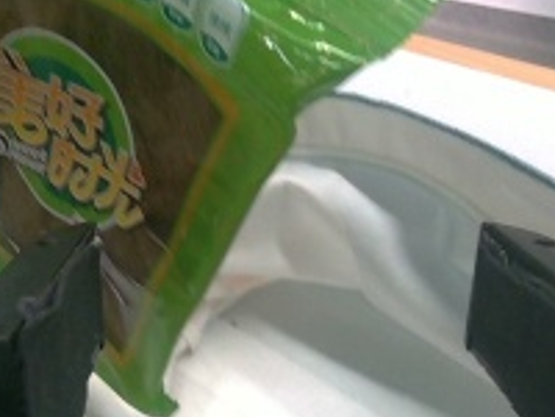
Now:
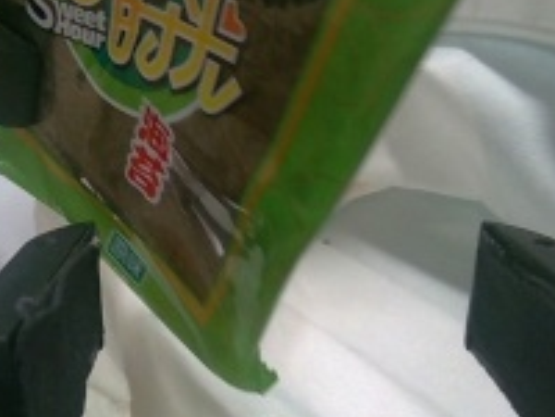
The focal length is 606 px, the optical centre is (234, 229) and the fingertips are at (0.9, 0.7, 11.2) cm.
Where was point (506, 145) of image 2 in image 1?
[370, 252]
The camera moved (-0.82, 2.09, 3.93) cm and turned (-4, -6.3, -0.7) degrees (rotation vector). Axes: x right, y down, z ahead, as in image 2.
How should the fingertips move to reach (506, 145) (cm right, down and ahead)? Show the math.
Match in image 1: (370, 252)
Lens distortion: small
Corrected for the turn = (370, 252) rotated by (4, 6.3, 0.7) degrees = (442, 212)
Parallax in y = 212 - 145 = 67 px
Pixels from centre = 212 - 229 = -17 px
Depth = (focal length * move down - pixels from centre * move ahead) / parallax = (606 * 2.09 - (-17) * 3.93) / 67 = (1266.54 - (-66.81)) / 67 = 1333.35 / 67 = 19.9 cm
Right of the camera = (x - centre x) * depth / focal length = (506 - 234) * 19.9 / 606 = 8.9 cm
Down from the camera = (y - centre y) * depth / focal length = (145 - 229) * 19.9 / 606 = -2.8 cm
Offset = (right, down, depth) - fingertips = (8.9, -2.8, 19.9) - (0.9, 0.7, 11.2) = (8.0, -3.5, 8.7) cm
If I closed now, would that point be between the fingertips? no
